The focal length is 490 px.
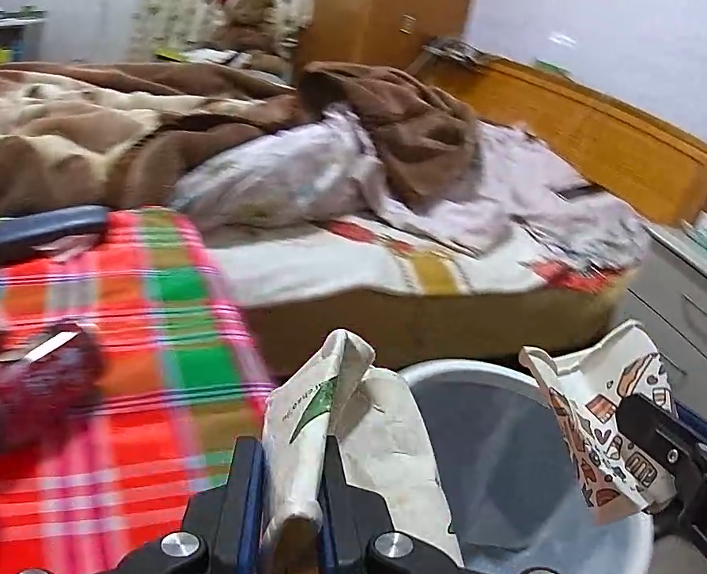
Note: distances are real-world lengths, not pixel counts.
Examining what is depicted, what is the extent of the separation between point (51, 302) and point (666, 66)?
171.4 cm

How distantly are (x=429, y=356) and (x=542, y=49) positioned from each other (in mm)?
1514

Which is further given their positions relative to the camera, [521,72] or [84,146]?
[521,72]

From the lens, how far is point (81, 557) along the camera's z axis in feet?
0.596

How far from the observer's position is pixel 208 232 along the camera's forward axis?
719 millimetres

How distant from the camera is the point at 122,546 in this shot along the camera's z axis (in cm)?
19.5

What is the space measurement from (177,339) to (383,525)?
294 millimetres

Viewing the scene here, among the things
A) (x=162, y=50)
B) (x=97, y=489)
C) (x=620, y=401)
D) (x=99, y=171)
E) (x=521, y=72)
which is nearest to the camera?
(x=620, y=401)

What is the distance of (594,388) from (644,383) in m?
0.024

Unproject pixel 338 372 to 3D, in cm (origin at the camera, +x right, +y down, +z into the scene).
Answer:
(-0.4, 2.2, 12.2)

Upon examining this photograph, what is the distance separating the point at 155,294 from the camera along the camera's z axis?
0.382m

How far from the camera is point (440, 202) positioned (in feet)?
3.427

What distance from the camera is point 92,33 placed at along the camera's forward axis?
2.050 metres

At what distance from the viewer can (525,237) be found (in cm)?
112.5

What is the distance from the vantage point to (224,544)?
72 mm

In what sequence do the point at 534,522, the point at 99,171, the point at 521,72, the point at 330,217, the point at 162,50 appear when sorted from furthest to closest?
the point at 162,50, the point at 521,72, the point at 330,217, the point at 99,171, the point at 534,522

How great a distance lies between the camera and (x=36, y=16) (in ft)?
5.969

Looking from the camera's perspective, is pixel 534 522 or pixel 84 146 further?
pixel 84 146

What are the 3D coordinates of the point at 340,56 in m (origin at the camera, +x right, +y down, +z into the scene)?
(-0.034, -1.090, 2.119)

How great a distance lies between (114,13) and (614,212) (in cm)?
246.2

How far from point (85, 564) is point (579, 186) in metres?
1.394

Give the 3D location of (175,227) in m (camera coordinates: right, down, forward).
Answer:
(-0.188, -0.066, 0.490)
